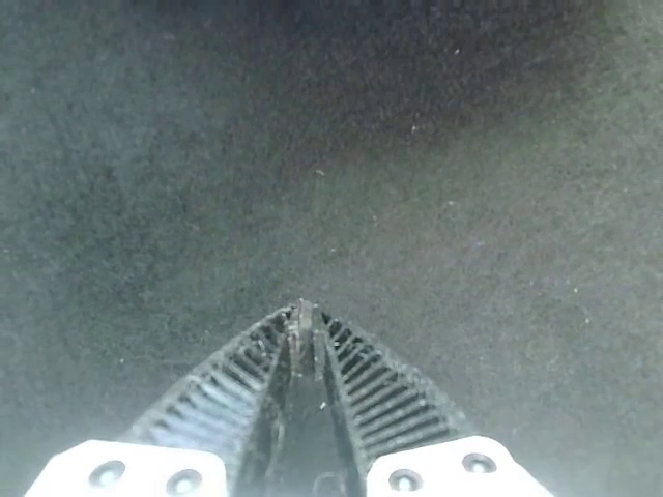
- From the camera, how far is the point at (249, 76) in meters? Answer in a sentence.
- It's about 0.152 metres away.
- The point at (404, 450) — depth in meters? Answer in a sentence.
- I'd estimate 0.081 metres.
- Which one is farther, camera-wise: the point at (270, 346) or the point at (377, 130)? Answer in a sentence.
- The point at (377, 130) is the more distant one.
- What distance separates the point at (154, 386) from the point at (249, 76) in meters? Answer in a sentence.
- That's roughly 0.102 metres.
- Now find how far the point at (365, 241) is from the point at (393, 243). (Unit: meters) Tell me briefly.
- ~0.008 metres
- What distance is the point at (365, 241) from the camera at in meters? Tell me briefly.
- 0.141 metres from the camera.
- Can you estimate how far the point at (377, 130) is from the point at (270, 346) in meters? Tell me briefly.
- Roughly 0.074 metres.
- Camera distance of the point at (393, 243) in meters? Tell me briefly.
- Roughly 0.140 metres from the viewpoint.
